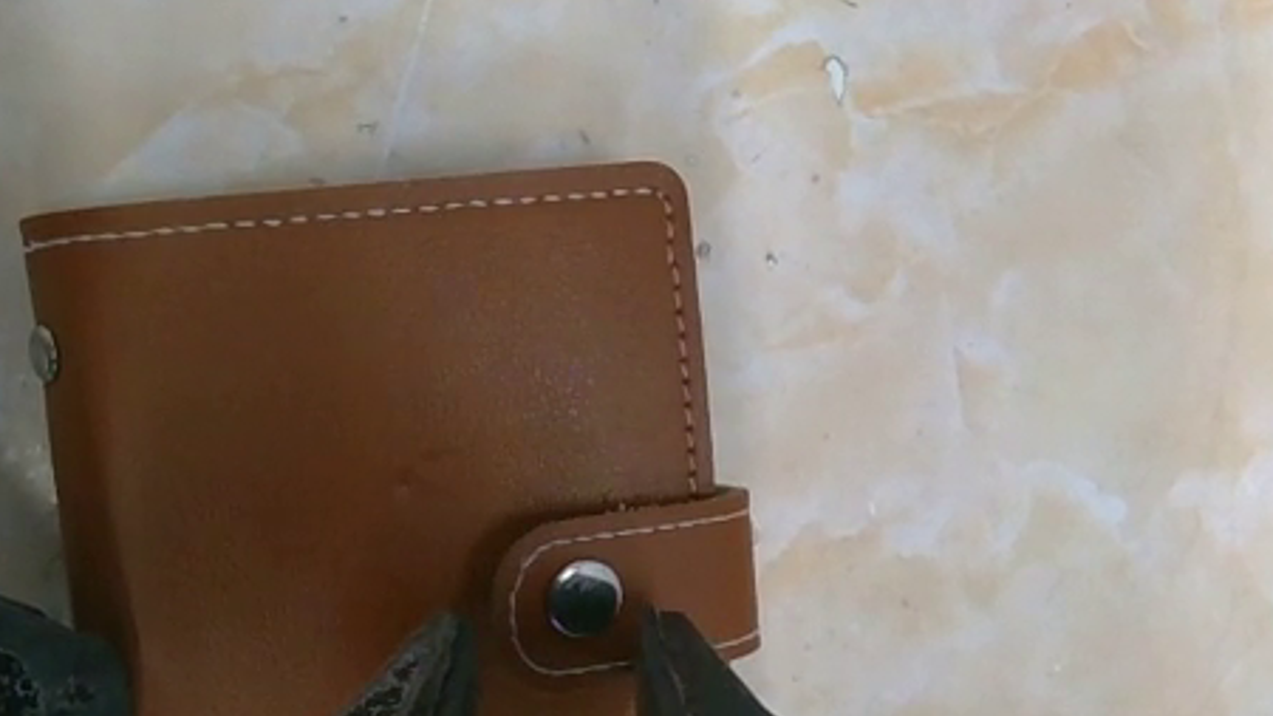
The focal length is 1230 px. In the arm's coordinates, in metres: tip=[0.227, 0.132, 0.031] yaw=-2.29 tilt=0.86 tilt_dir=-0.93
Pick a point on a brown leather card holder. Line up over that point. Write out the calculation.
Brown leather card holder: at (377, 372)
Spot straight below the gripper: (558, 630)
Error right in the image ~ -0.022 m
Error up in the image ~ 0.031 m
Image right, in the arm's axes = (cos(yaw), sin(yaw)) = (cos(-2.29), sin(-2.29)) = (-0.659, -0.752)
Image up, in the arm's axes = (-sin(yaw), cos(yaw)) = (0.752, -0.659)
Move = error right * image right + error up * image up = -0.022 * (-0.659, -0.752) + 0.031 * (0.752, -0.659) = (0.038, -0.004) m
Target = tip + move = (0.227, 0.132) + (0.038, -0.004) = (0.265, 0.128) m
Length of the move = sqrt(0.038**2 + (-0.004)**2) = 0.038 m
Lined up already (within 0.02 m)? 0.038 >= 0.02, so no
